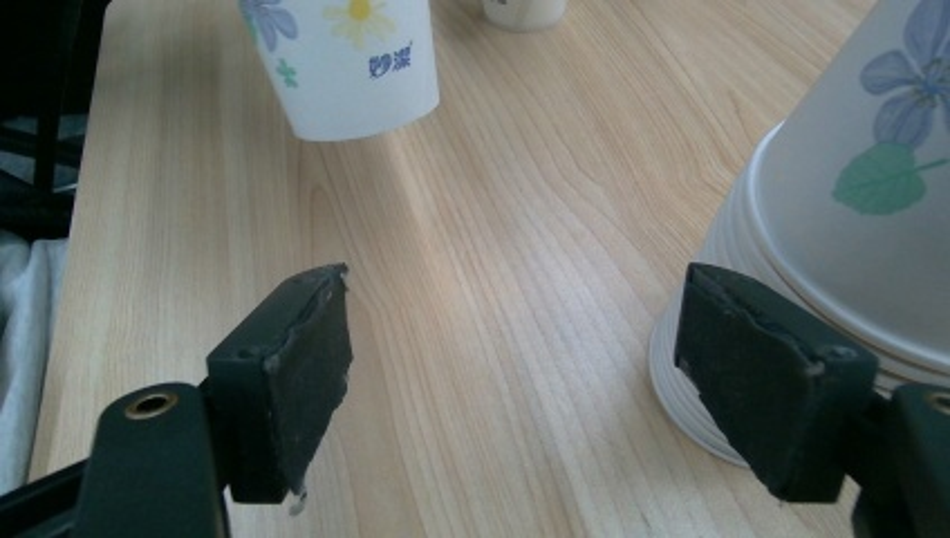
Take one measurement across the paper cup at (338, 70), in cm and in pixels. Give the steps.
Physical size ≈ 5.4 cm
Edges: (267, 70), (435, 70)
Apparent size = 435 - 267 = 168 px
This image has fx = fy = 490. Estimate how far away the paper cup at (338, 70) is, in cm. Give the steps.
Distance = focal length * physical size / apparent size = 490 * 5.4 / 168 = 15.8 cm
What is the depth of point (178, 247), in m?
0.235
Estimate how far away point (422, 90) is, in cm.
16.5
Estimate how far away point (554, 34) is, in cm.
30.1
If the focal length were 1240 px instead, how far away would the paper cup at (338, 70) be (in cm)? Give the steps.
Distance = focal length * physical size / apparent size = 1240 * 5.4 / 168 = 39.9 cm
